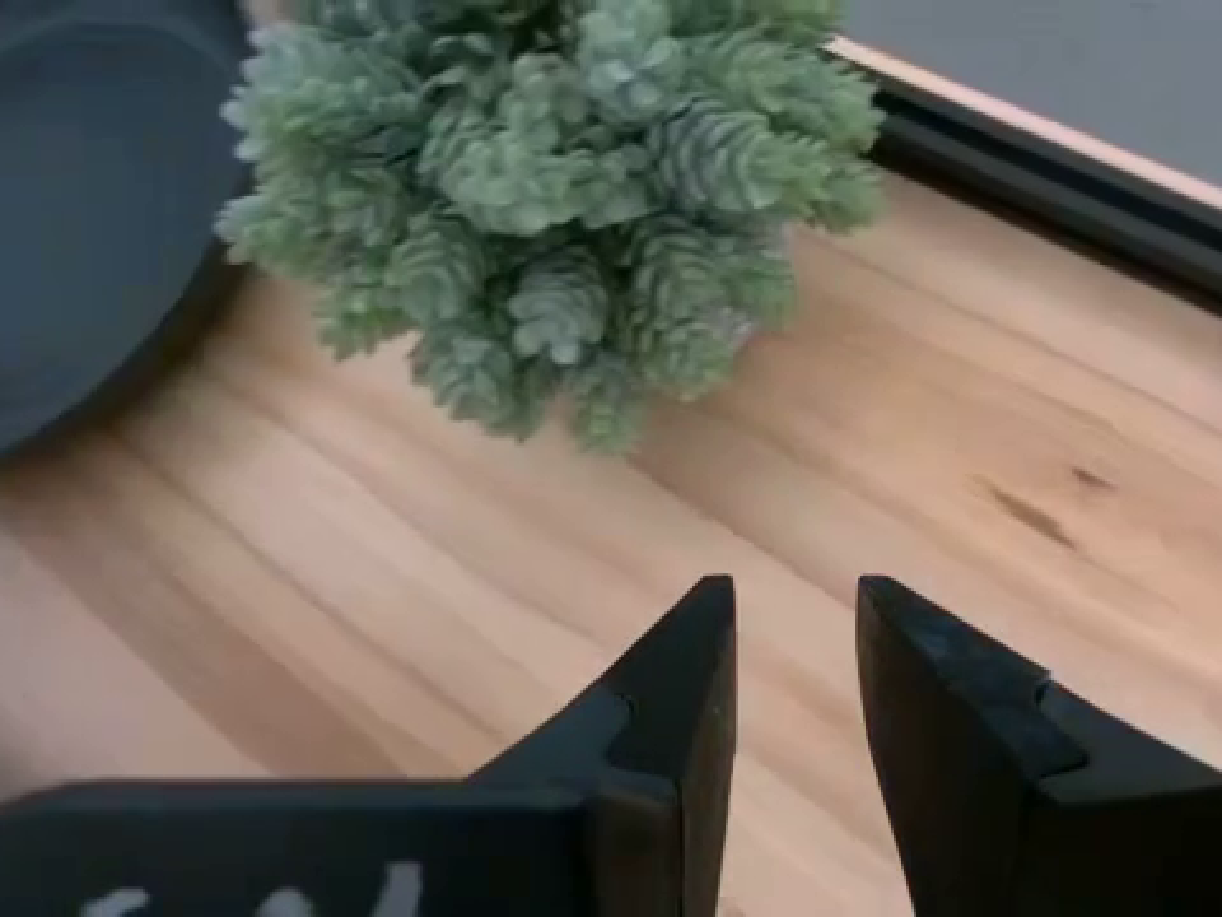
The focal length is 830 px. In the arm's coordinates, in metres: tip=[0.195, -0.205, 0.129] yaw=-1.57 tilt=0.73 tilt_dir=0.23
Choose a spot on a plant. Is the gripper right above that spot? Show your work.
Plant: at (556, 177)
Where the gripper would land: (856, 686)
Gap right in the picture ~ -0.045 m
Gap up in the picture ~ 0.082 m
Picture right, in the arm's axes = (cos(yaw), sin(yaw)) = (cos(-1.57), sin(-1.57)) = (0.001, -1.000)
Picture up, in the arm's axes = (-sin(yaw), cos(yaw)) = (1.000, 0.001)
Move = gap right * picture right + gap up * picture up = -0.045 * (0.001, -1.000) + 0.082 * (1.000, 0.001) = (0.082, 0.045) m
Target = tip + move = (0.195, -0.205) + (0.082, 0.045) = (0.277, -0.160) m
Length of the move = sqrt(0.082**2 + 0.045**2) = 0.094 m
Lined up (within 0.02 m)? 0.094 >= 0.02, so no
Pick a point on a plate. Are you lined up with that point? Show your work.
Plate: at (47, 230)
Where the gripper would land: (856, 686)
Gap right in the picture ~ -0.320 m
Gap up in the picture ~ 0.182 m
Picture right, in the arm's axes = (cos(yaw), sin(yaw)) = (cos(-1.57), sin(-1.57)) = (0.001, -1.000)
Picture up, in the arm's axes = (-sin(yaw), cos(yaw)) = (1.000, 0.001)
Move = gap right * picture right + gap up * picture up = -0.320 * (0.001, -1.000) + 0.182 * (1.000, 0.001) = (0.182, 0.320) m
Target = tip + move = (0.195, -0.205) + (0.182, 0.320) = (0.377, 0.115) m
Length of the move = sqrt(0.182**2 + 0.320**2) = 0.368 m
Lined up (within 0.02 m)? 0.368 >= 0.02, so no
